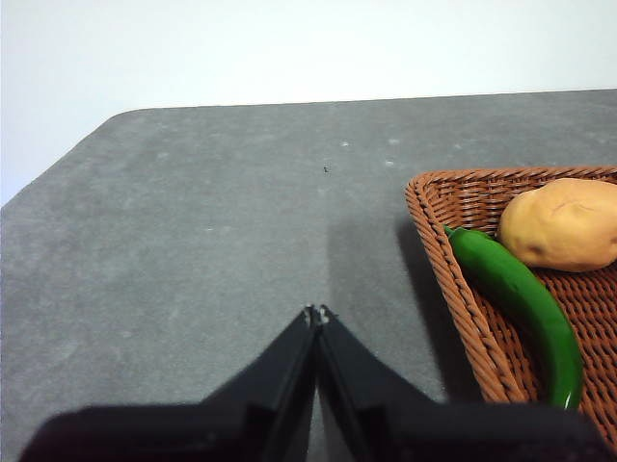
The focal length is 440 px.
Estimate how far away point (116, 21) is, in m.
0.672
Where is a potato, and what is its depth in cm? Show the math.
Location: (560, 225)
Edges: (557, 180), (557, 269)
Span in the image = 269 - 180 = 89 px
Physical span: about 6.2 cm
Depth = focal length * physical span / span in the image = 440 * 6.2 / 89 = 30.7 cm
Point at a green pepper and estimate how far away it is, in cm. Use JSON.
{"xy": [496, 271], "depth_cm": 28.1}
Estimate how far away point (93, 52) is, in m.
0.693
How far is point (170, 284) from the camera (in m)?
0.342
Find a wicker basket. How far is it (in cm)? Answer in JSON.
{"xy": [455, 197], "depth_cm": 35.2}
